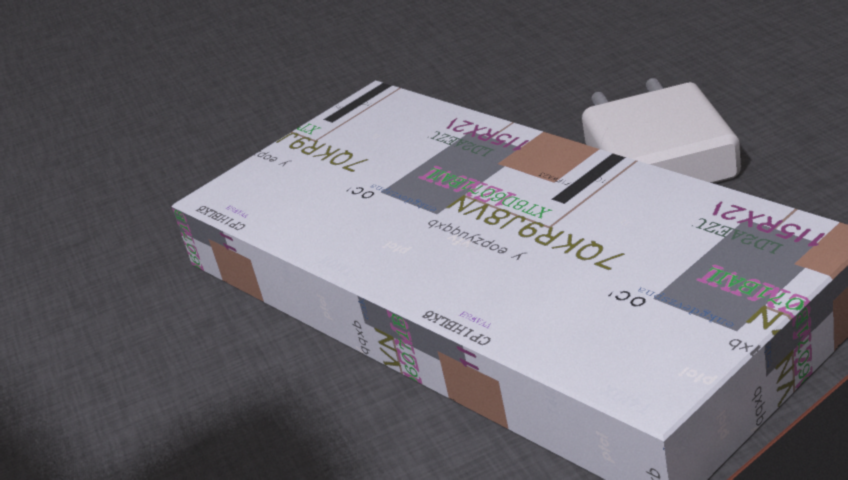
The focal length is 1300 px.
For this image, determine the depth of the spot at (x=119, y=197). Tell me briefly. Around 46.2 centimeters.
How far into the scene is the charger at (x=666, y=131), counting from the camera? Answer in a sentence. It's roughly 39.7 centimeters from the lens.
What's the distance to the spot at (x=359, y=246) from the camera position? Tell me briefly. Roughly 36.2 centimeters.
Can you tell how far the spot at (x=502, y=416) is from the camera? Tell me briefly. Roughly 32.2 centimeters from the viewpoint.
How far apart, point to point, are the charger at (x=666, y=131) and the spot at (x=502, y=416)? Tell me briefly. ~12.0 centimeters
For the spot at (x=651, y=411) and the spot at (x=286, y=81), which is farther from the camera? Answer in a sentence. The spot at (x=286, y=81) is the farther one.
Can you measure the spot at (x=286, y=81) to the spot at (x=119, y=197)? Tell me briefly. Best guess: 8.9 centimeters.
